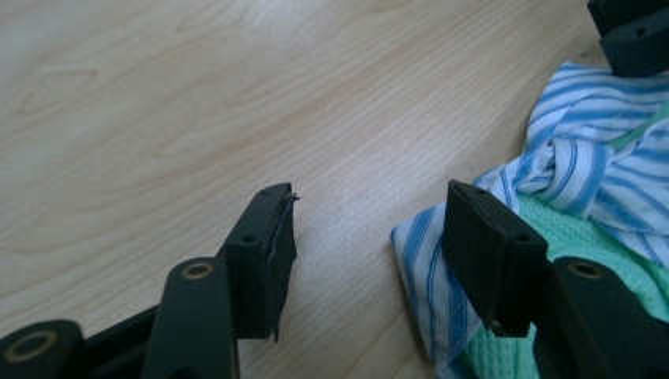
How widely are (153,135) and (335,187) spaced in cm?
7.3

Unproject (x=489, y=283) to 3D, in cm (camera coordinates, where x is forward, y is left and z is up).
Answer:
(7.2, -3.3, -2.0)

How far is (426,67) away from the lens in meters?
0.152

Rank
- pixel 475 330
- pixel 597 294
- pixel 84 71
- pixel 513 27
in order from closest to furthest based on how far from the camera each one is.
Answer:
1. pixel 597 294
2. pixel 475 330
3. pixel 84 71
4. pixel 513 27

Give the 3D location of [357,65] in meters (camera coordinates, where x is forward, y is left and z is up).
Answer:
(0.150, -0.010, 0.054)

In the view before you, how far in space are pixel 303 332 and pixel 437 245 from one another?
5.1 cm

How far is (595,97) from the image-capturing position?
0.130 m

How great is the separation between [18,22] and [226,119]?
0.340 feet

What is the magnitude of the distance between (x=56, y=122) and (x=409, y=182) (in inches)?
5.43

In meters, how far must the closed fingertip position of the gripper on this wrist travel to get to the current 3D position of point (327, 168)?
0.026

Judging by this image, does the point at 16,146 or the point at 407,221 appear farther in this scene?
the point at 16,146

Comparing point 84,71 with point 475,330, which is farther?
point 84,71

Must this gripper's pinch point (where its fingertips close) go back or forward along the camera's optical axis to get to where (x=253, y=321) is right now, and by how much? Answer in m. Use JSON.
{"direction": "back", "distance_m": 0.039}

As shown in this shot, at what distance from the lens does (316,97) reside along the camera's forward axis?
14.2 centimetres

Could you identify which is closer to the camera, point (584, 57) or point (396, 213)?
point (396, 213)

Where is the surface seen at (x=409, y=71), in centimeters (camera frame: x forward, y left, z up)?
(15.0, -3.3, 5.2)

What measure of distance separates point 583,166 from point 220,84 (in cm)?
13.6

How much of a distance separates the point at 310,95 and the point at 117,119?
0.076 meters

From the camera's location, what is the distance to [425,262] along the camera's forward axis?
0.312 ft

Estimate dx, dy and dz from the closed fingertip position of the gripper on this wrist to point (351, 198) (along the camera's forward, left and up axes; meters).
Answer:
(0.013, 0.004, 0.004)

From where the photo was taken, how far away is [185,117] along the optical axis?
5.32 inches

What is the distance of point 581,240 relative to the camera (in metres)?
0.110

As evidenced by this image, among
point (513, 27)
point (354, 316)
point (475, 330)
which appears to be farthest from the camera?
point (513, 27)

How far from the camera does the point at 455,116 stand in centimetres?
14.3

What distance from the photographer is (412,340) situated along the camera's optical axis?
0.110 meters

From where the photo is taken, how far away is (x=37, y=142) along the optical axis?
0.128 meters

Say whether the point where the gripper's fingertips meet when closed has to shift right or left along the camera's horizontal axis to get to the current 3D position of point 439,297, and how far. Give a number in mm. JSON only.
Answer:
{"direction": "right", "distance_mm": 19}
